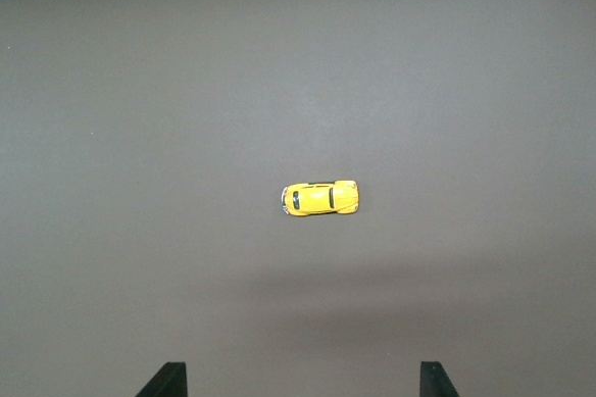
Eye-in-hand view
**Question:** How far in front of the end effector tip, along its axis, is the yellow beetle car? Say it as you would aloud.
**Answer:** Fifteen inches

